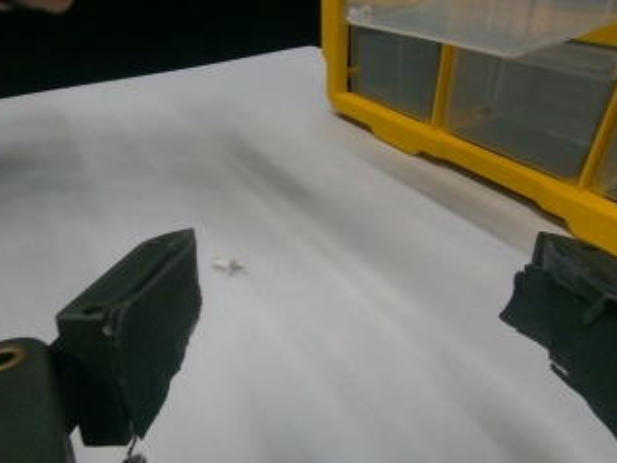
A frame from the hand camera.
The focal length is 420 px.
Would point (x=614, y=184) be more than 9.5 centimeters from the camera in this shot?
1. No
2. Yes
2. Yes
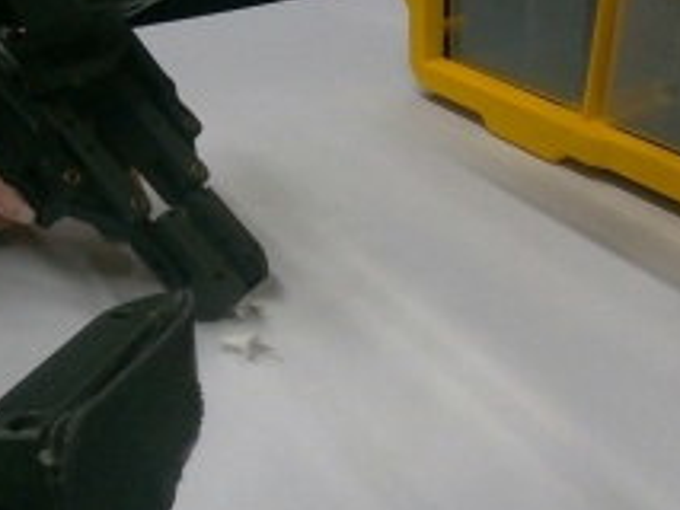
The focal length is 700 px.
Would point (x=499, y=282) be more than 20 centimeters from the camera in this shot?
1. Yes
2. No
1. Yes
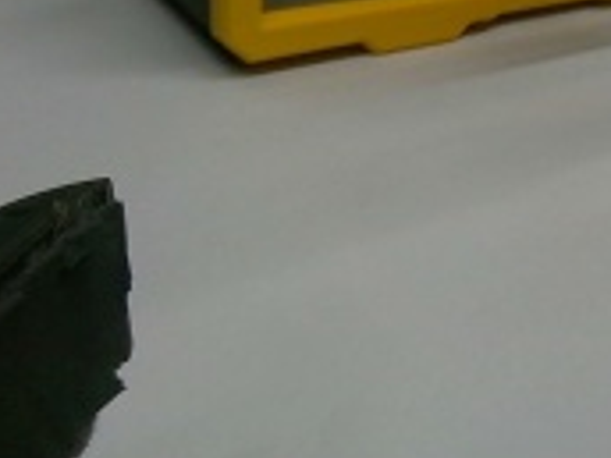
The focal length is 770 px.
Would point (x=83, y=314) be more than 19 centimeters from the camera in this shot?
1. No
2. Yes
1. No
